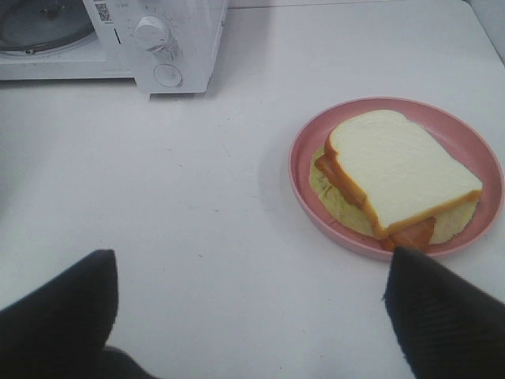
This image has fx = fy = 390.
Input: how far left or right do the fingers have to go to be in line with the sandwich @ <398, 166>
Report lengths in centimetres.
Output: 14.4 cm to the right
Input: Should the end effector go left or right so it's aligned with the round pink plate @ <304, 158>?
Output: right
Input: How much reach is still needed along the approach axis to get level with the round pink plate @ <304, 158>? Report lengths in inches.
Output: about 12.5 in
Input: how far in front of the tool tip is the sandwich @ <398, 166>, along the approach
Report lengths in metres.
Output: about 0.251 m
